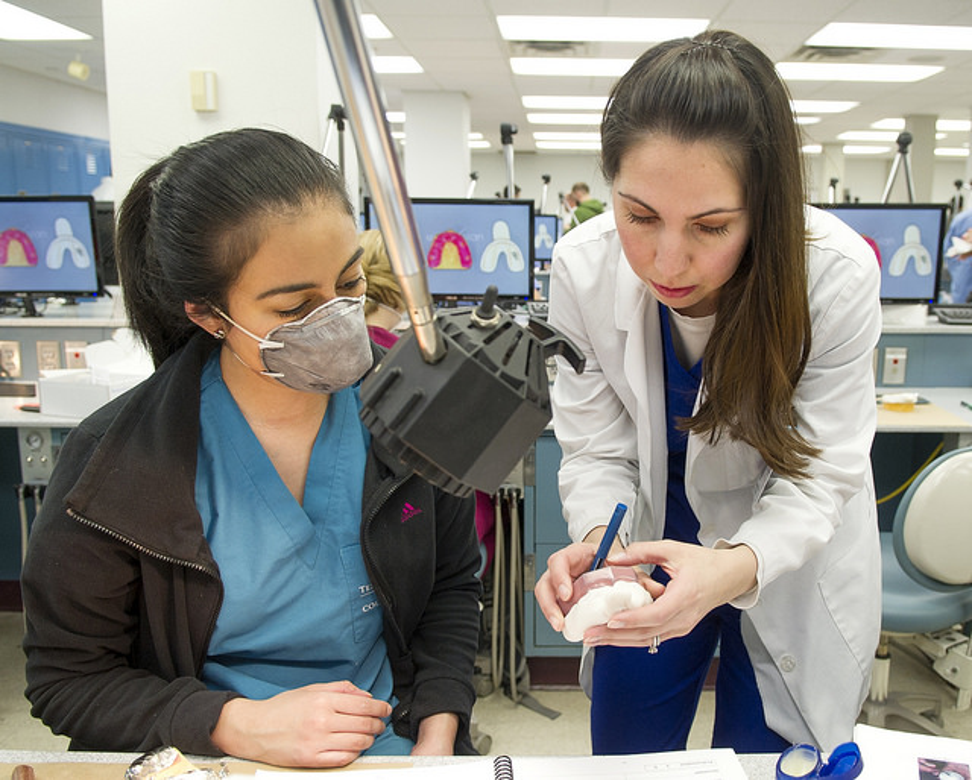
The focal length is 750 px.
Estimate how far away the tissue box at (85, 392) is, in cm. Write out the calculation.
Opposite edges: (38, 380), (144, 380)
True size ≈ 29.6 cm
Size in pixels = 144 - 38 = 106 px
Depth = focal length * true size / size in pixels = 750 * 29.6 / 106 = 209.4 cm
